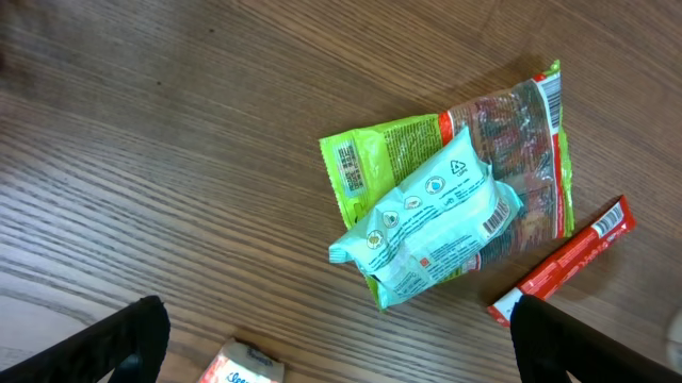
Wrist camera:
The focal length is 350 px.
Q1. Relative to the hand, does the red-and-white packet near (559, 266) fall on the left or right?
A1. right

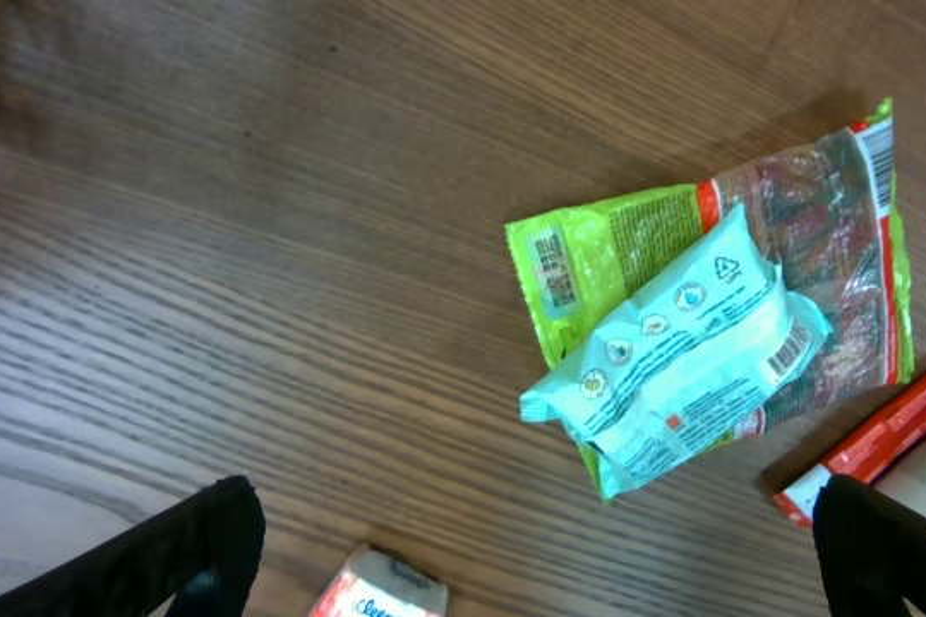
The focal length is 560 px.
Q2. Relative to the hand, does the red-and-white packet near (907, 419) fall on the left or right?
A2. right

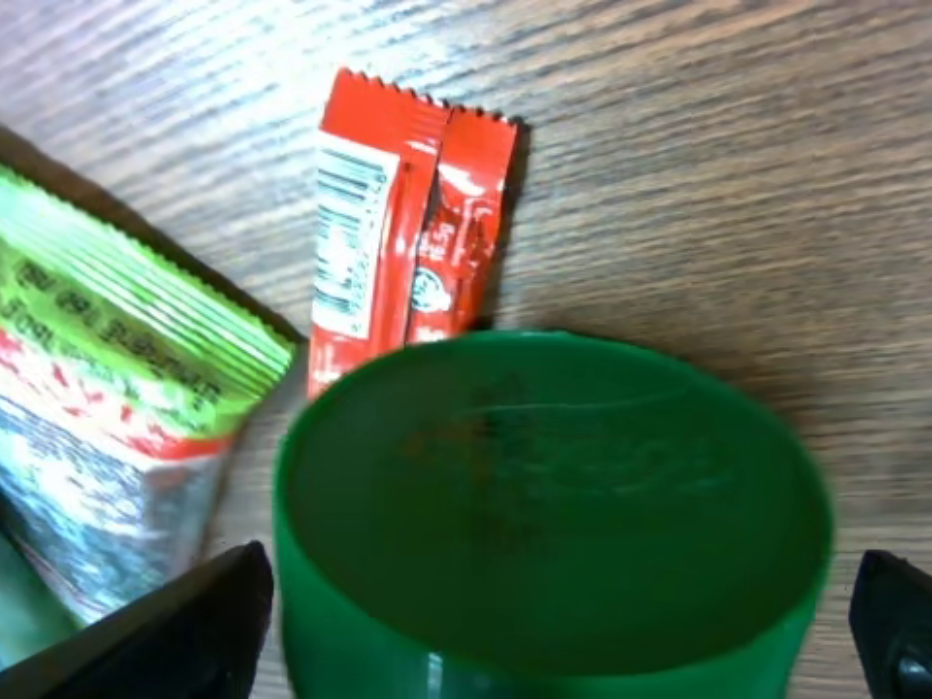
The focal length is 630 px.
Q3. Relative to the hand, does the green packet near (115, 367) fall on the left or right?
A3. left

